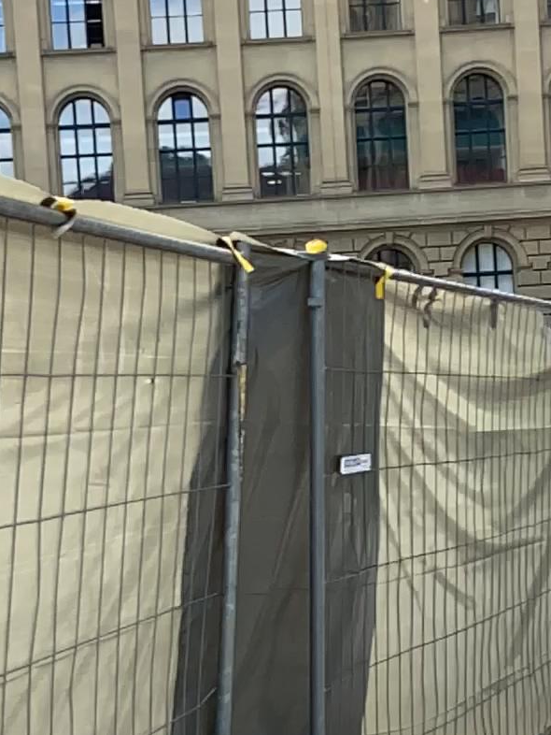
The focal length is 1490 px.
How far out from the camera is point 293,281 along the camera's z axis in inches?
161

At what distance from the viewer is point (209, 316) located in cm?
383

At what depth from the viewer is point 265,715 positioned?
415 centimetres

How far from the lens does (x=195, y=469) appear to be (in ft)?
12.7

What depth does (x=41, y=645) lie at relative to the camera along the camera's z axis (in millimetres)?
3048

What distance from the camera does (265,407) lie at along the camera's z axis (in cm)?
407

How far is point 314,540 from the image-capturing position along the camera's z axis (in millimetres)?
4261
